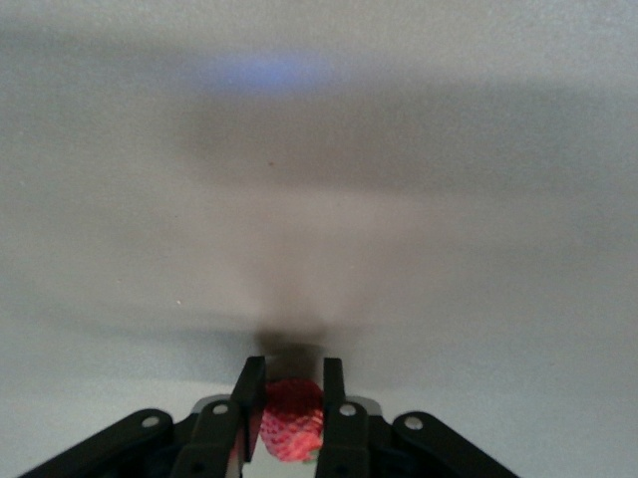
(1) Between the surface at [239, 463] and the surface at [456, 450], how far is it? Roughly is fine. Reply in plain English.
Solution: Approximately 7 cm.
(2) Between the surface at [37, 162] and the surface at [382, 297], how far is it? Roughly is fine. Reply in plain English.
Solution: Approximately 13 cm.
(3) Between the surface at [320, 303] and the surface at [24, 400], how far is it? Roughly is fine. Reply in plain English.
Solution: Approximately 14 cm.
(4) Say the depth of the surface at [320, 303]. Roughly is fine. Reply in plain English.
Solution: Its depth is about 15 cm.
